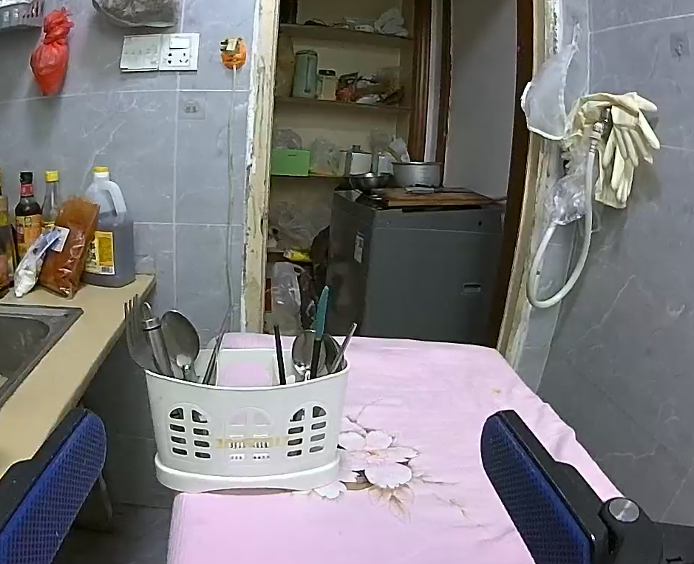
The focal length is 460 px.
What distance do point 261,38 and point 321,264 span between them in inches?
47.92

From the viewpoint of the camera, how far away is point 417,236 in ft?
4.723

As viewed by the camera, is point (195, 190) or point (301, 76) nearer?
point (195, 190)

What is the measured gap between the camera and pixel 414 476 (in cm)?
44.9

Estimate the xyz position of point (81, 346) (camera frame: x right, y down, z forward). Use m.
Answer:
(-0.400, 0.099, 0.603)

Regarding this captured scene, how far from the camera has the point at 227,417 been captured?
366mm

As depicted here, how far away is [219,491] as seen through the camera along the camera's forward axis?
0.393 m

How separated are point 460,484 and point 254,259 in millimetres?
709

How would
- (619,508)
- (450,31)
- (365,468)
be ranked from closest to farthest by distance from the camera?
(619,508)
(365,468)
(450,31)

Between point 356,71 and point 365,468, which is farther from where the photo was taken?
point 356,71

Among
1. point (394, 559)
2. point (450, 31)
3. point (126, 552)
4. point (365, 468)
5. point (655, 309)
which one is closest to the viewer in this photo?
point (394, 559)

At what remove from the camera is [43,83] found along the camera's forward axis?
725mm

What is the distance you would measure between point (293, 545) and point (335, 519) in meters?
0.052

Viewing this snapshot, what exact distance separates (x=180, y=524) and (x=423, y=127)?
2.129 metres

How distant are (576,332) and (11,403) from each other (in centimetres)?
121.4

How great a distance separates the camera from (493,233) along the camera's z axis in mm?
1518

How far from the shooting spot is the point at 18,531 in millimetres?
58

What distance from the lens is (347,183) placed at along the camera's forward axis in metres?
2.080

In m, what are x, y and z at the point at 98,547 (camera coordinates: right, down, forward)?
(-0.654, 0.732, 0.949)

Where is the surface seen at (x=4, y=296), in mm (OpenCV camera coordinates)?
(-692, 30, 736)

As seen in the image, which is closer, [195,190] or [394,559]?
[394,559]

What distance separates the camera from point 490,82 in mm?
1589

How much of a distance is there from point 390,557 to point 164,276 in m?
0.814
